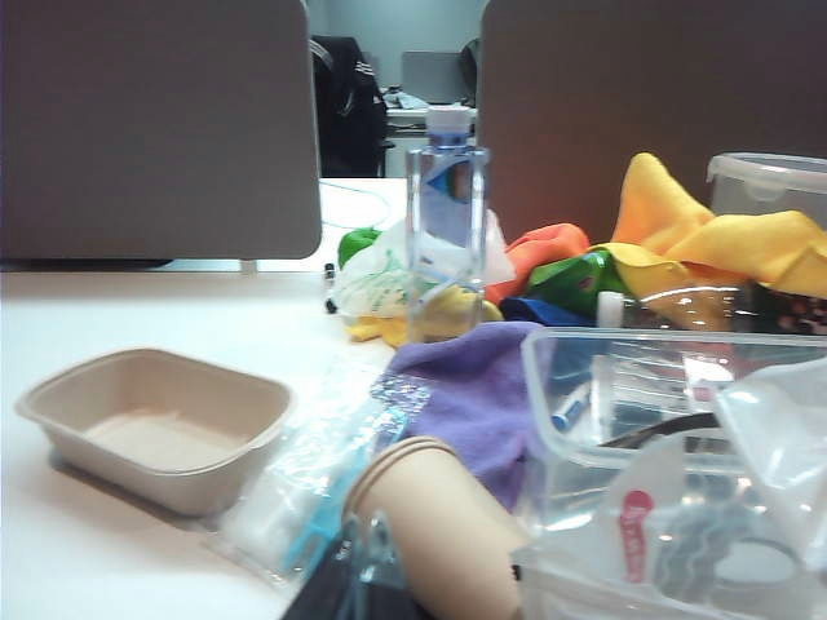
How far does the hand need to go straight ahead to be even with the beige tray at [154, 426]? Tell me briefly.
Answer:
Roughly 28.1 centimeters ahead of the tips.
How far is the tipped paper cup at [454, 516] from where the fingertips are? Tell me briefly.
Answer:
I estimate 19.5 centimeters.
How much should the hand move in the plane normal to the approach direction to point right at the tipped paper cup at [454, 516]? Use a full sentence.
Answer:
It's 2.2 centimeters right and 14.1 centimeters down in the gripper's frame.
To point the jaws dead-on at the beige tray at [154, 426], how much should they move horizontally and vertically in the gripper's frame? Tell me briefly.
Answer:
Go 19.8 centimeters left and 21.3 centimeters down.
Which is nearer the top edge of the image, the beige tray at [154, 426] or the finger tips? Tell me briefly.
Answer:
The beige tray at [154, 426] is closer to the top edge than the finger tips.
